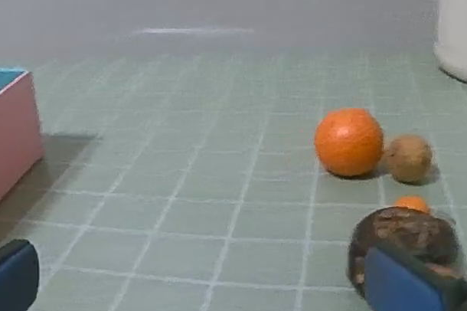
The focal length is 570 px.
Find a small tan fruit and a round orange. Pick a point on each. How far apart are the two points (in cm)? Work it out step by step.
Small tan fruit: pixel (410, 155), depth ≈ 29.3 cm
Round orange: pixel (347, 134), depth ≈ 30.4 cm
Difference across the image ≈ 3.5 cm
Depth difference = 30.4 − 29.3 = 1.1 cm
Straight-line distance = √(difference across the image² + depth difference²) = √(3.5² + 1.1²) = 3.7 cm
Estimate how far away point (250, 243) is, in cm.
26.7
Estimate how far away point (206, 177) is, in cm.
33.3
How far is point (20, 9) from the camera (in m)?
0.648
